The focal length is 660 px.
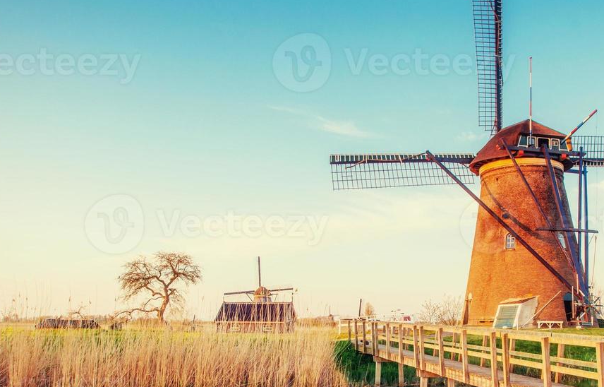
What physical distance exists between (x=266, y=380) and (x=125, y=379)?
10.3ft

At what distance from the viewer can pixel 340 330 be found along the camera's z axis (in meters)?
24.9

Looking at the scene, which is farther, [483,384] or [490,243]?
[490,243]

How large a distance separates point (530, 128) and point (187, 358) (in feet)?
39.9

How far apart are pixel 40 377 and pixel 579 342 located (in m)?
11.7

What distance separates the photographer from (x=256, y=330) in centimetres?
1777

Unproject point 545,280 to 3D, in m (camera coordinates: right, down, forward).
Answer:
(7.13, 2.55, 18.49)

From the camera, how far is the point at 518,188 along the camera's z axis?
63.6ft

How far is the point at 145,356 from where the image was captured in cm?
1515

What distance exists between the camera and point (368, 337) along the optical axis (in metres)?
21.1

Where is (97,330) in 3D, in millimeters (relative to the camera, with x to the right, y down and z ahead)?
(-5357, 3658, 17767)

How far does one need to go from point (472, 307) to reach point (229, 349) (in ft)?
27.7

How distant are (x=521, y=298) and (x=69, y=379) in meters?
12.1

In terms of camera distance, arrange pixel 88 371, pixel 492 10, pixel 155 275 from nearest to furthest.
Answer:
pixel 88 371
pixel 492 10
pixel 155 275

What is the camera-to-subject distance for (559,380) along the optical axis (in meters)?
16.9

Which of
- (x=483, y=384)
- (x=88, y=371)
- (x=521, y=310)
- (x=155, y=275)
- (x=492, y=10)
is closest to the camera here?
(x=483, y=384)

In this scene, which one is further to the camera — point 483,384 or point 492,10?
point 492,10

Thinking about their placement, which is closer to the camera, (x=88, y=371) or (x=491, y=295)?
(x=88, y=371)

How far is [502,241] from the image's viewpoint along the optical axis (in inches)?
764

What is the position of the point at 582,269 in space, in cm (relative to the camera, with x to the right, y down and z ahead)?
(835, 224, 1867)

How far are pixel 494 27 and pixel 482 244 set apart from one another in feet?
29.3

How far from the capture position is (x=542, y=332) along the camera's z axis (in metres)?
8.35

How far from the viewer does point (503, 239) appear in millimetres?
19375
